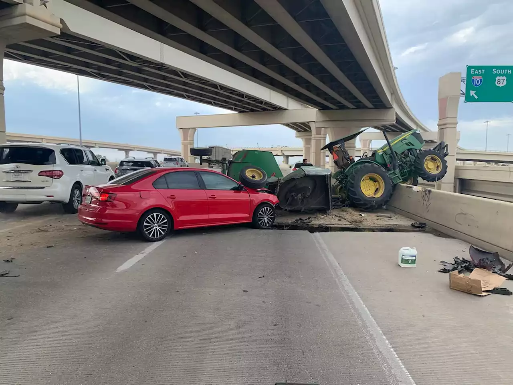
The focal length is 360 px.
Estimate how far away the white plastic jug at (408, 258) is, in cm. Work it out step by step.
Opposite edges: (407, 247), (407, 267)
True size ≈ 33.7 cm
Size in pixels = 267 − 247 = 20 px
Distance from the camera = focal length × true size ÷ size in pixels = 360 × 33.7 ÷ 20 = 606.6 cm
